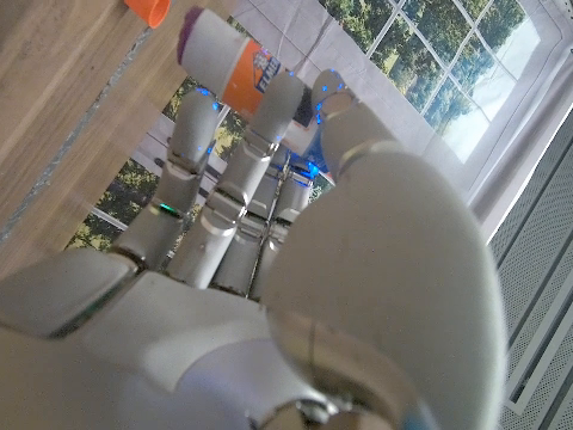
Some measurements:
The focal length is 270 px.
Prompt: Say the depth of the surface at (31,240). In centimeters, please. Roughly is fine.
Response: around 32 centimeters

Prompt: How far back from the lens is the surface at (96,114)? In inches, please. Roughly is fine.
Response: around 11 inches

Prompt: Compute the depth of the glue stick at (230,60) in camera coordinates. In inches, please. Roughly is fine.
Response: around 4 inches

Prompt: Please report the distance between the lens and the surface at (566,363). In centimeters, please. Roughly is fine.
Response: around 99 centimeters

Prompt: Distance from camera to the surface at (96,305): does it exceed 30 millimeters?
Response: yes

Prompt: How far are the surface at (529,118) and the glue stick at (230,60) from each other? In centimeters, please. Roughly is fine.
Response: around 100 centimeters

